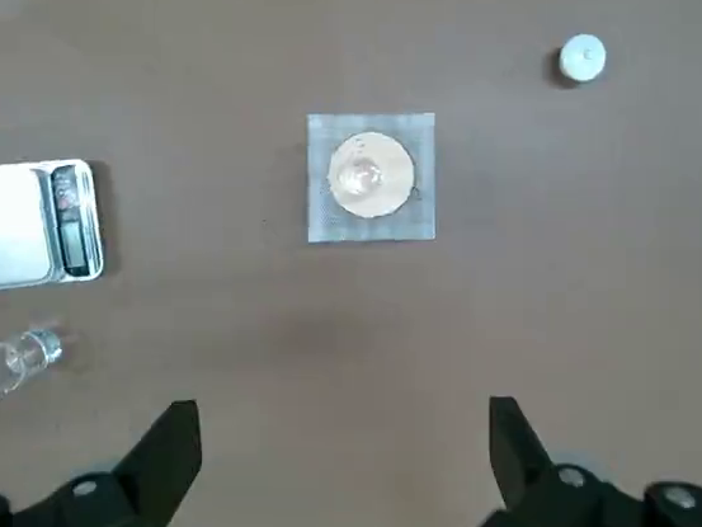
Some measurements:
Q1. Given the wrist camera frame, should the end effector be moved up or down to point directly at the round tan disc?
A1. up

Q2. Find the depth of the round tan disc. I need it in centimeters. Round it.
A2. 48cm

